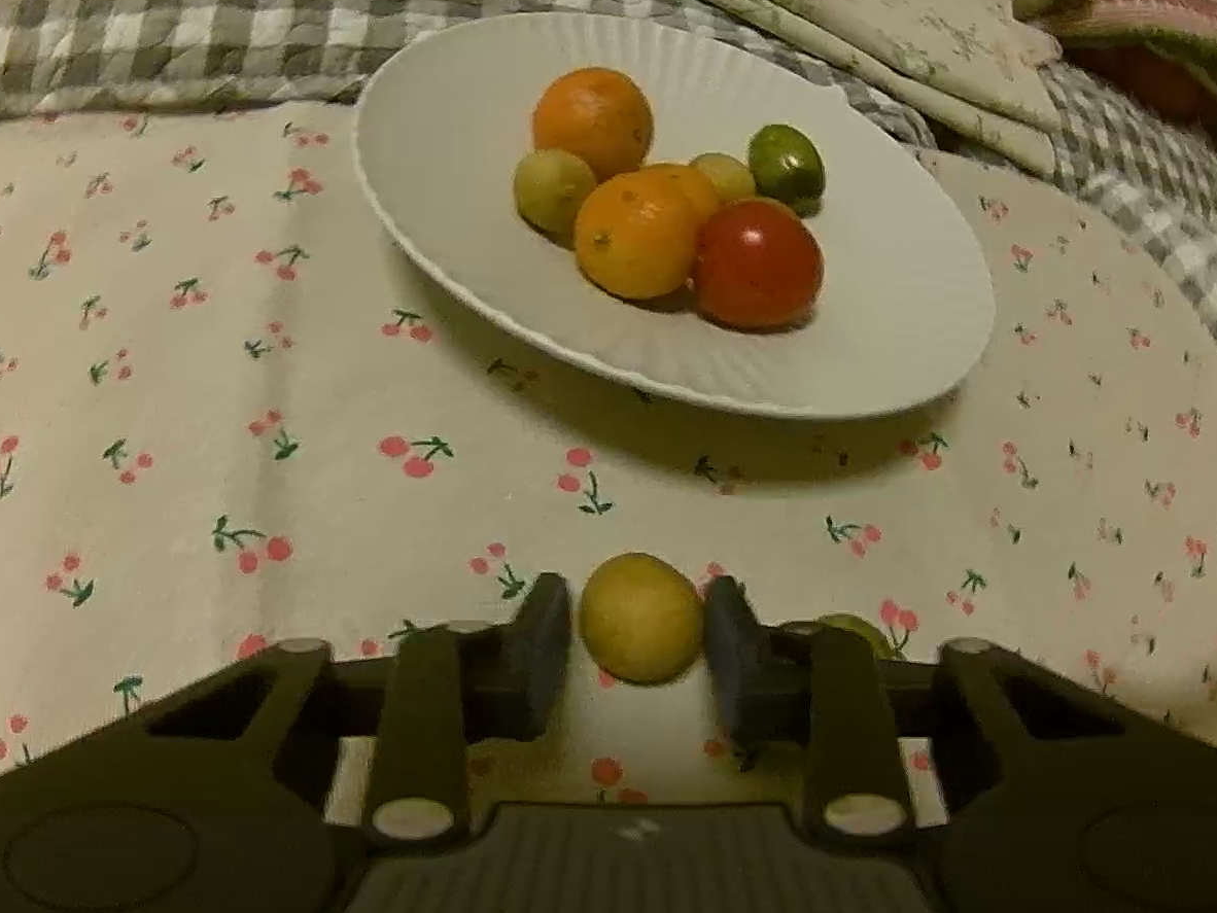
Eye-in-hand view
**Question:** Would a person carrying the cherry-print cloth at (152, 415) over to the red tomato at (759, 267) have to move it toward the right or the left side of the photo?
**Answer:** right

**Question:** When the yellow fruit at (638, 605) is the comparison point, does the white ribbed plate at (902, 318) sit farther from the camera or closer to it?
**Answer:** farther

**Question:** The yellow fruit at (638, 605) stays put while the red tomato at (759, 267) is moved to it. Is that move closer to the camera or farther from the camera?
**Answer:** closer

**Question:** With the gripper fingers opening to 3 inches, is the red tomato at (759, 267) too wide to fit between them?
**Answer:** no

